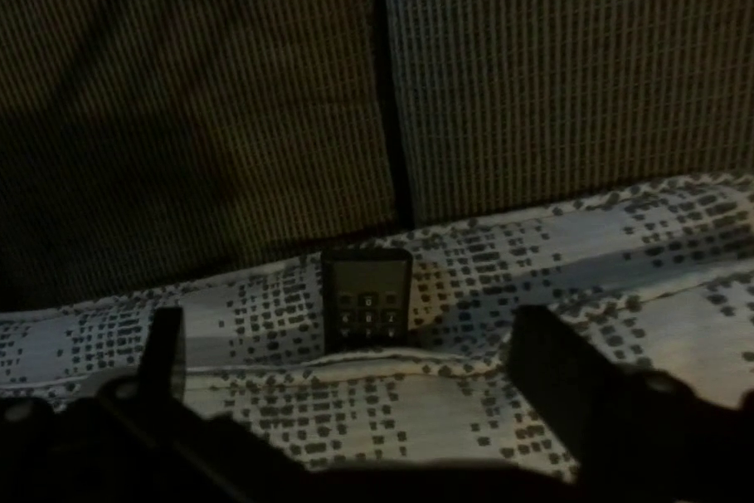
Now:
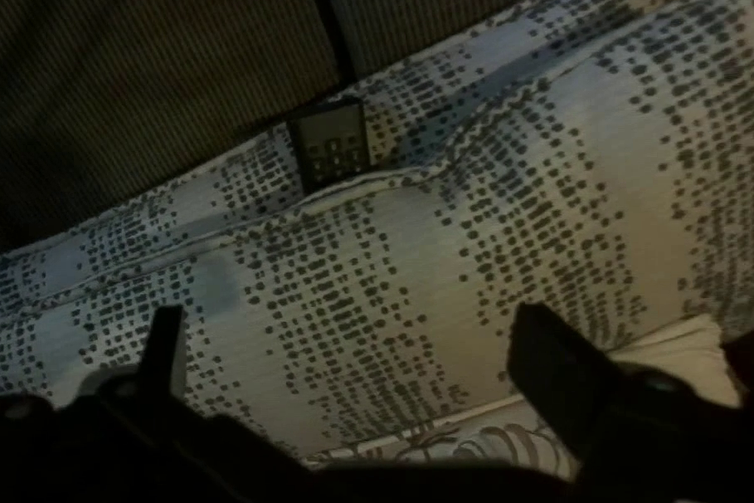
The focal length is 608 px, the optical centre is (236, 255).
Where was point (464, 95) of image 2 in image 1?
[533, 280]
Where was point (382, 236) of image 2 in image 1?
[401, 436]
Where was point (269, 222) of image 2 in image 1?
[273, 376]
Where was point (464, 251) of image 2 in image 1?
hidden
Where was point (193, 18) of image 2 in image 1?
[247, 120]
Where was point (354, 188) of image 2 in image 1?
[381, 361]
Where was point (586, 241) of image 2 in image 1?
out of view
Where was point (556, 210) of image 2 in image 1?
hidden
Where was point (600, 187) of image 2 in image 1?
hidden
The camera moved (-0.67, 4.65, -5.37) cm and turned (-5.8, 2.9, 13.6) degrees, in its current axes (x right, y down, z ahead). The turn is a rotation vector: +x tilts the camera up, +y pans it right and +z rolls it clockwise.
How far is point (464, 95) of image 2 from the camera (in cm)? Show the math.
Match in image 1: (533, 280)
Lens distortion: small
Without the rotation = (533, 280) rotated by (5.8, -2.9, -13.6) degrees = (488, 153)
Disparity in y = 153 - 95 = 58 px
Pixels from centre = 153 - 255 = -102 px
Depth = (focal length × move down - pixels from centre × move ahead) / disparity = (608 × 4.65 - (-102) × (-5.37)) / 58 = (2827.2 - 547.74) / 58 = 2279.46 / 58 = 39.3 cm
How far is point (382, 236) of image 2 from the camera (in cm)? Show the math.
Match in image 1: (401, 436)
Lens distortion: small
Without the rotation = (401, 436) rotated by (5.8, -2.9, -13.6) degrees = (395, 331)
Disparity in y = 331 - 236 = 95 px
Pixels from centre = 331 - 255 = 76 px
Depth = (focal length × move down - pixels from centre × move ahead) / disparity = (608 × 4.65 - 76 × (-5.37)) / 95 = (2827.2 - (-408.12)) / 95 = 3235.32 / 95 = 34.1 cm
